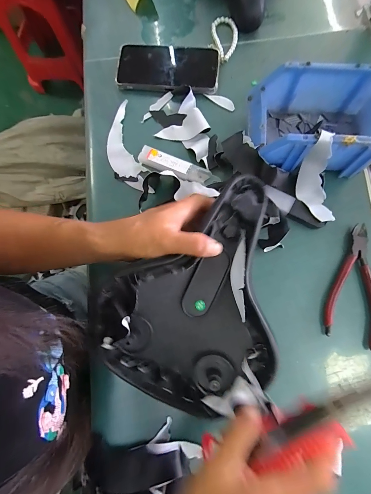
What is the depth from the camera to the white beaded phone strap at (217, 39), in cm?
43.2
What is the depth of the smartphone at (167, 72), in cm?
41.0
